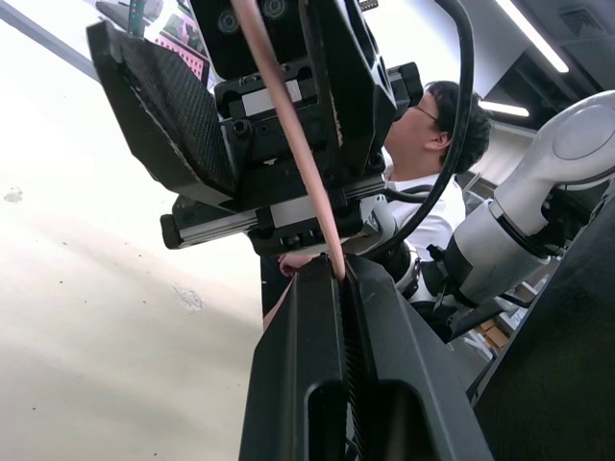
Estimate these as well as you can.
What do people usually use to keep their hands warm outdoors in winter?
Gloves or mittens
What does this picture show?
It shows a close view of black robot grippers with a pinkish cord running between them, with a person and a white robot arm behind.
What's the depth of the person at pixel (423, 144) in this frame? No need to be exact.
911 mm.
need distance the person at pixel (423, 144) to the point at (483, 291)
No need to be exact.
667 mm.
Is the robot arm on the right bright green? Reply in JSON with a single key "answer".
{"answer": "no"}
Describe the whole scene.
Black gripper parts fill the middle of the view, with a thin pinkish cord stretched between them over a pale, slightly marked surface. Behind them, a dark-haired person in glasses and a white top is next to a white robot arm. Bright strip lights are on the ceiling of the room.
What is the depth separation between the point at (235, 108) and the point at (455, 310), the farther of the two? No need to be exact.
186 mm.
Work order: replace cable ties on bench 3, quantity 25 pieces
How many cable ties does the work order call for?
The work order calls for 25 pieces.
